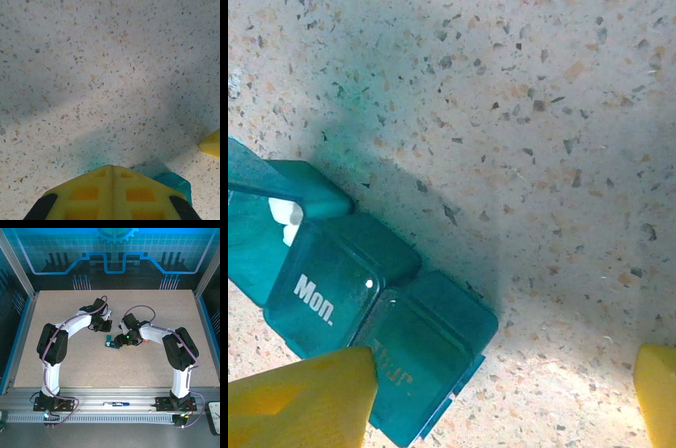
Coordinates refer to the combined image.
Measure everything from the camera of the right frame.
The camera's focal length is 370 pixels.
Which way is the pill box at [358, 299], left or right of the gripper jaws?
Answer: Left
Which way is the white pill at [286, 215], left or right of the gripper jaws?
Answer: Left
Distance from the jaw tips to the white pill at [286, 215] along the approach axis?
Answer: 3 centimeters
